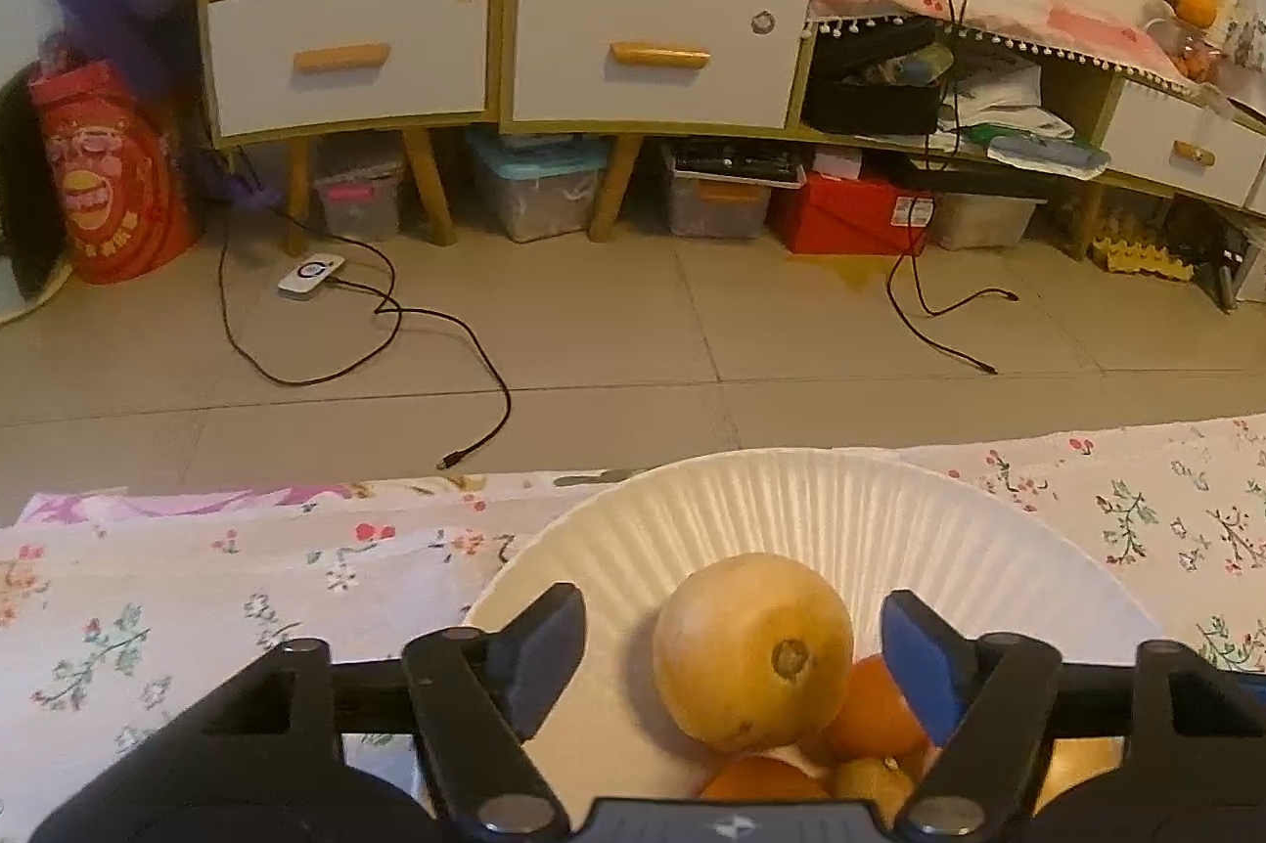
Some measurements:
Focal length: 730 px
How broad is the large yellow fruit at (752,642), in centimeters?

About 4.8 cm across.

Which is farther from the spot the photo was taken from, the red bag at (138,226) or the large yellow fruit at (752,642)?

The red bag is further away.

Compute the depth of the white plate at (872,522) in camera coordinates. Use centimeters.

Approximately 22.1 cm.

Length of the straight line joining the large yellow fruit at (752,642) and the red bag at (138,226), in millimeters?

It comes to 1108 mm.

